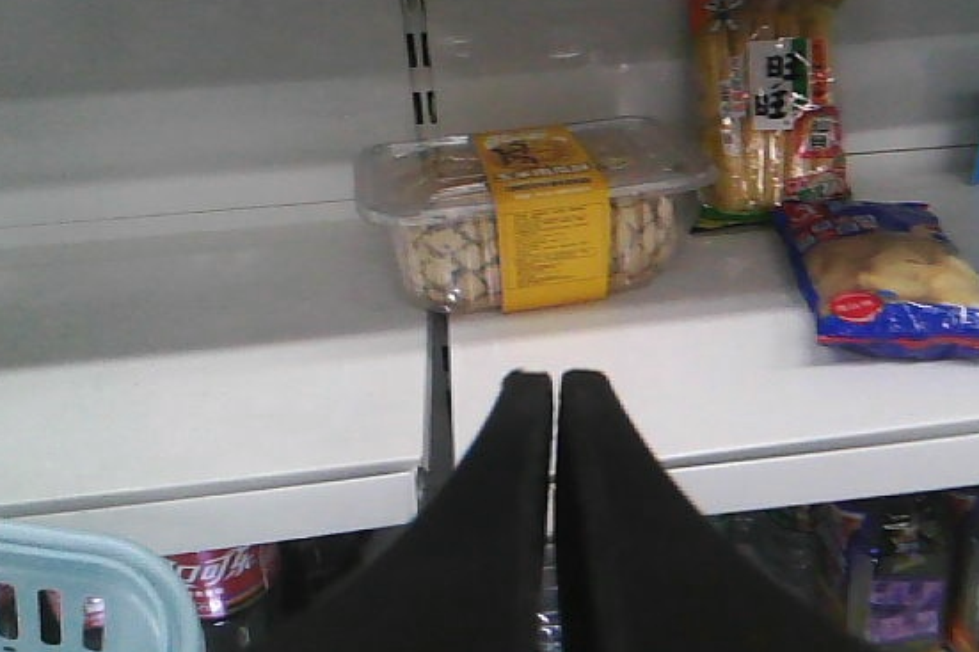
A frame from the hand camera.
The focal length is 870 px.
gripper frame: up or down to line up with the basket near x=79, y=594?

Go down.

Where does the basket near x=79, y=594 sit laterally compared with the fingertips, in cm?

17.4 centimeters left, approximately.

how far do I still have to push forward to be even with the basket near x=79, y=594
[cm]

15.2 centimeters.

